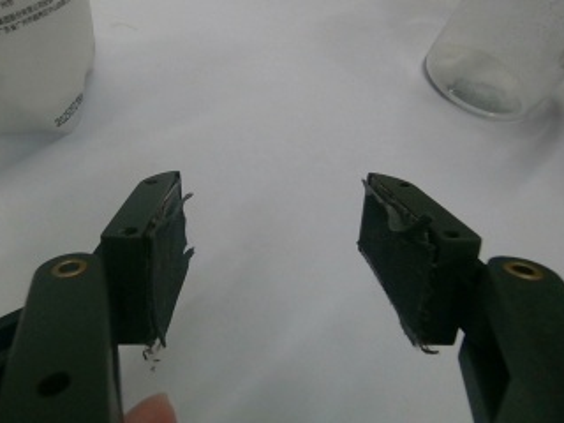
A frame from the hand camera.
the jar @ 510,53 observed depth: 229 millimetres
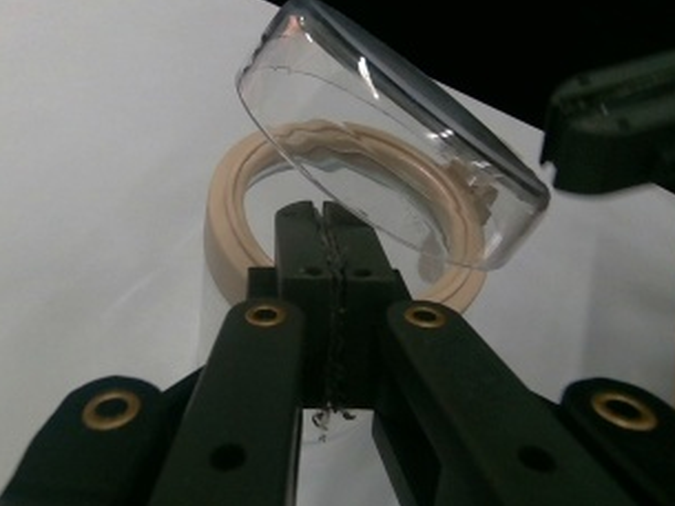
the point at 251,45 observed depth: 352 millimetres
